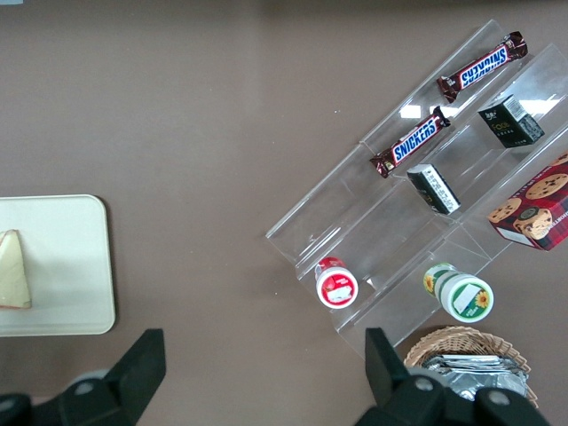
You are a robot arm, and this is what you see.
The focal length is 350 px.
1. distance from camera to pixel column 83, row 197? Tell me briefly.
Roughly 62.1 centimetres.
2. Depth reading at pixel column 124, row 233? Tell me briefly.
Maybe 62.9 centimetres.
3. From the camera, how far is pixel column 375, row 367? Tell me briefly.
12.2 centimetres from the camera.
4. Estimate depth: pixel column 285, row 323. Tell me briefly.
That's 64.0 centimetres.
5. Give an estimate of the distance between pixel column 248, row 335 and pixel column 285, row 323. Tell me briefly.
I'd say 7.2 centimetres.
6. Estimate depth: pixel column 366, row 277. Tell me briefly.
Roughly 61.8 centimetres.
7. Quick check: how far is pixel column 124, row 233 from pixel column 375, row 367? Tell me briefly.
Approximately 60.1 centimetres.
